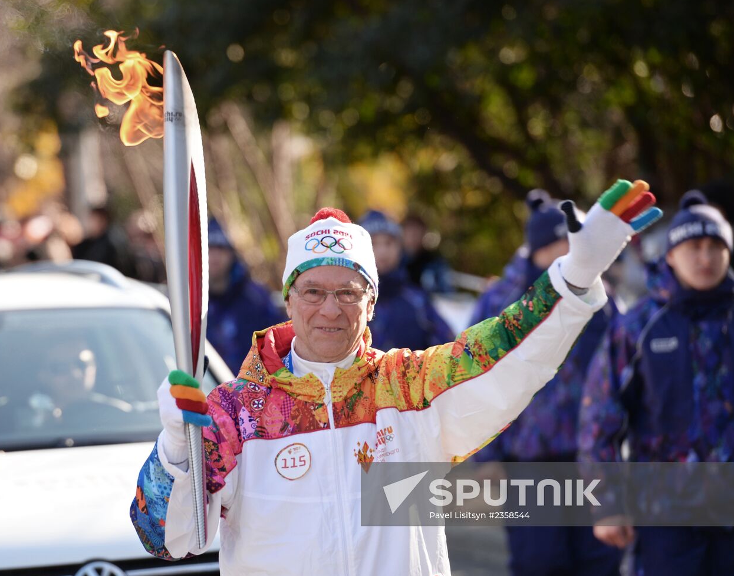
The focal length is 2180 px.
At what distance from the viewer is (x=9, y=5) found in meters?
20.5

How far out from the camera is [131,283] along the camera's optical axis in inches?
419

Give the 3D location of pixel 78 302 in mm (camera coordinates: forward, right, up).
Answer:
(9813, -1298, -64)

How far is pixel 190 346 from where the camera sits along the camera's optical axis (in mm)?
5301

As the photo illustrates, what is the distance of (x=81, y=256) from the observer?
20564mm

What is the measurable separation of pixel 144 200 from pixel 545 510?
1290 inches

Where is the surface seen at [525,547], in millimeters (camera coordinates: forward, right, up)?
(9874, 717, -1173)

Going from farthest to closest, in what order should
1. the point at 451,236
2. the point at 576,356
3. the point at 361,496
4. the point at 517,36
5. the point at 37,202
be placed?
the point at 37,202
the point at 451,236
the point at 517,36
the point at 576,356
the point at 361,496

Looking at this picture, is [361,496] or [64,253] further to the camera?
[64,253]

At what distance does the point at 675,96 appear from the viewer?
738 inches

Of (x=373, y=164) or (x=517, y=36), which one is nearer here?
(x=517, y=36)

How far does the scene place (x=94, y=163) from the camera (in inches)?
1627

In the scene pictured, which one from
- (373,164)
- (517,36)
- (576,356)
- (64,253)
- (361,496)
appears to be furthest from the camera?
(373,164)

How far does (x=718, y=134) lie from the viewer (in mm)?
17452

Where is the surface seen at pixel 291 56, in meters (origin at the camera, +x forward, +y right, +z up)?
(20.81, -0.72, 2.21)

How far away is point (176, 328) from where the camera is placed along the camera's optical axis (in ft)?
17.4

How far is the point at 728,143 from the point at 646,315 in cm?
869

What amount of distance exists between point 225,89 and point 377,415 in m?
15.1

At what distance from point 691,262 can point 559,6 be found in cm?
741

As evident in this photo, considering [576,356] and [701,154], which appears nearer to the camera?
[576,356]

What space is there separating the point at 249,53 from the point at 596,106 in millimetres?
3295

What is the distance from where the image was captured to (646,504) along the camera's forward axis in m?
8.62

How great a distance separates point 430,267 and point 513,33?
12.0 ft
